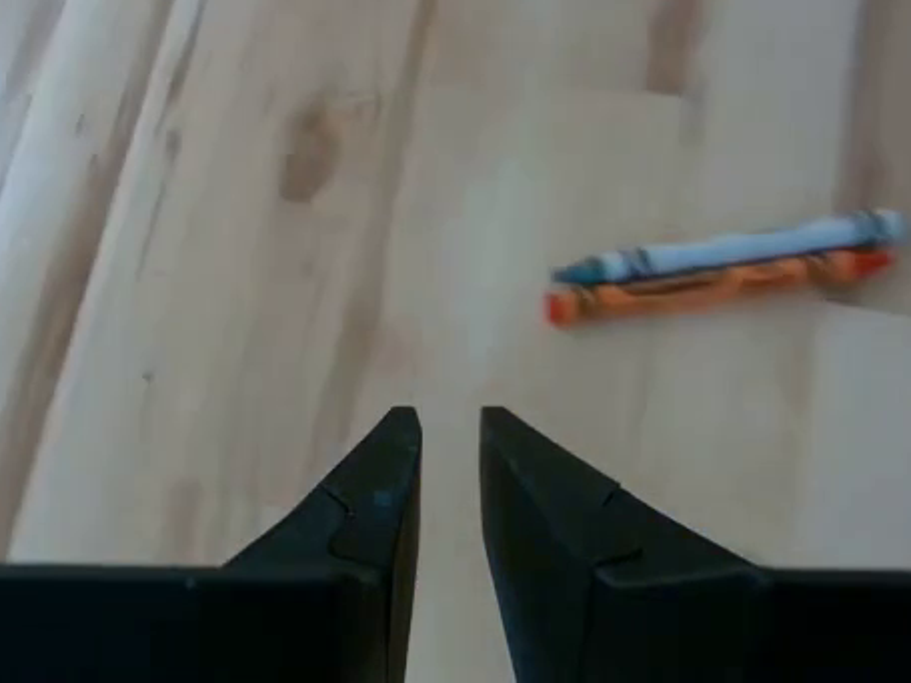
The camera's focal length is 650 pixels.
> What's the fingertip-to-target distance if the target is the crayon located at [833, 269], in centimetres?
12.9
